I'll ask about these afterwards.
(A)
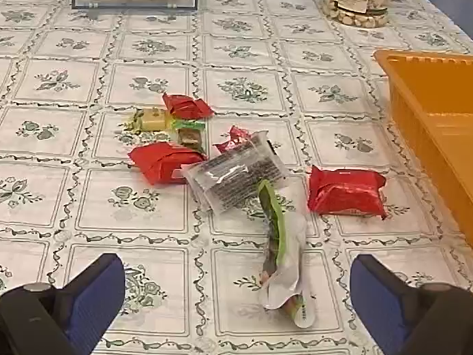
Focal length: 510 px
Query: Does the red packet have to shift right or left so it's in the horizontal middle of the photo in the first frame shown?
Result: left
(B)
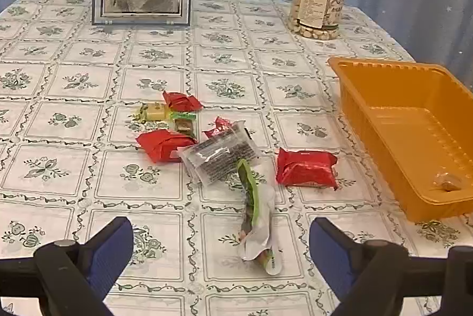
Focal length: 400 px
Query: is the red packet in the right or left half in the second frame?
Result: right
